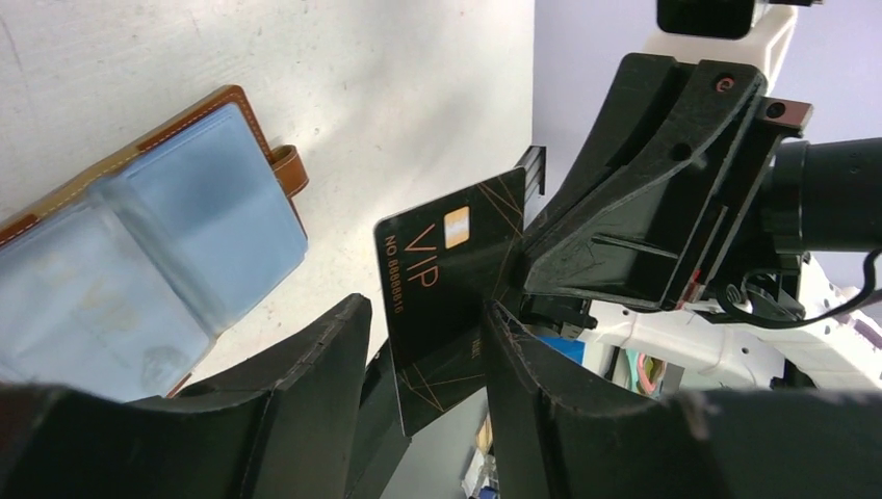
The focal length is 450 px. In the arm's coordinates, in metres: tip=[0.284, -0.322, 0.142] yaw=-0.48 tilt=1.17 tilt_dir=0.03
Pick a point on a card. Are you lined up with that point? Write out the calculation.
Card: at (448, 243)
Where the gripper would land, going straight down: (423, 306)
Gap right in the image ~ -0.006 m, after correcting for the viewing angle (in raw pixels, the point is right of the landing spot)
Gap up in the image ~ 0.026 m
Image right, in the arm's axes = (cos(yaw), sin(yaw)) = (cos(-0.48), sin(-0.48)) = (0.887, -0.462)
Image up, in the arm's axes = (-sin(yaw), cos(yaw)) = (0.462, 0.887)
Move = gap right * image right + gap up * image up = -0.006 * (0.887, -0.462) + 0.026 * (0.462, 0.887) = (0.007, 0.026) m
New position = tip + move = (0.284, -0.322) + (0.007, 0.026) = (0.291, -0.296) m
Distance to move = sqrt(0.007**2 + 0.026**2) = 0.027 m
Lined up (within 0.02 m)? 0.027 >= 0.02, so no
